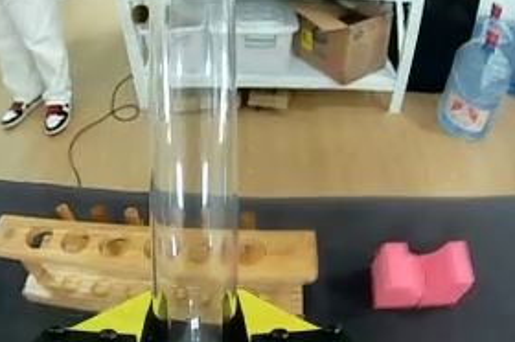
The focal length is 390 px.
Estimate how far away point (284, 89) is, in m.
1.71
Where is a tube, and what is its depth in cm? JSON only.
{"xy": [190, 28], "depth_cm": 10.3}
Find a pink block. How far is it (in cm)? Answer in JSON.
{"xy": [400, 285], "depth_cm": 26.3}
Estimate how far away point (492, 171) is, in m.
1.31
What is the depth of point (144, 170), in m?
1.54
